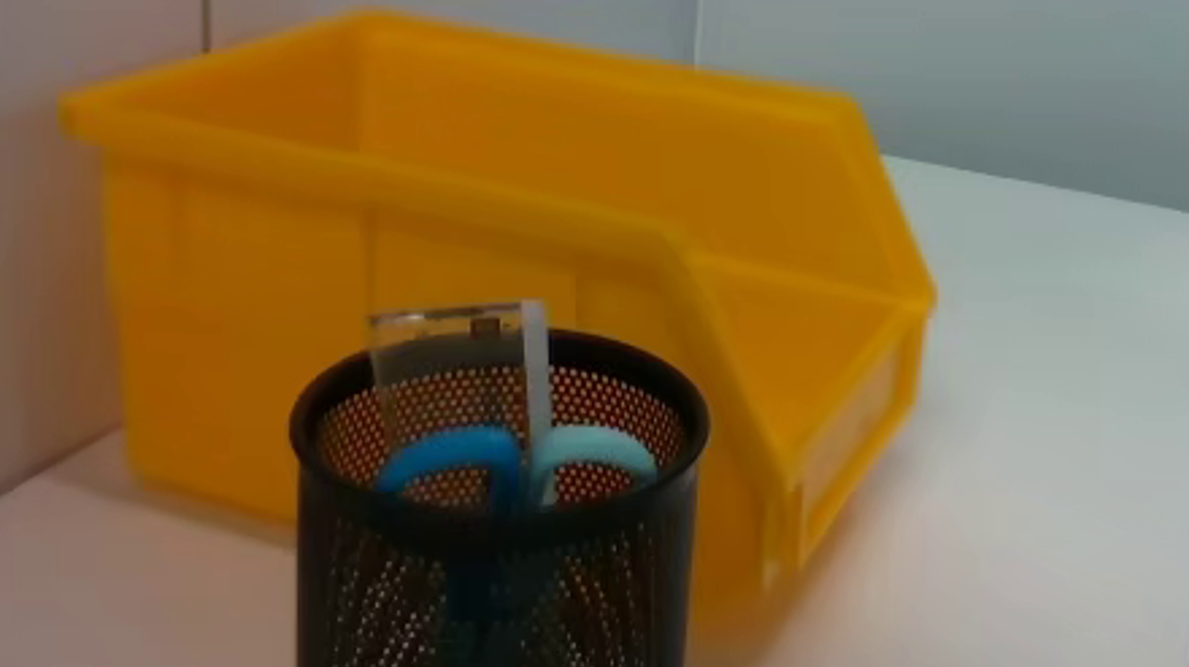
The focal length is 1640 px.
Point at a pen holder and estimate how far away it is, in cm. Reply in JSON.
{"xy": [498, 563], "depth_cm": 30.4}
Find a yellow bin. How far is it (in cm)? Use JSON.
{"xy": [514, 238], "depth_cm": 41.3}
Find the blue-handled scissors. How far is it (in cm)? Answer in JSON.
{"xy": [466, 446], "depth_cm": 30.5}
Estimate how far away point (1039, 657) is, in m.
0.448
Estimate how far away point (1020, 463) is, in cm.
55.4
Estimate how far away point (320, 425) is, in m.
0.333
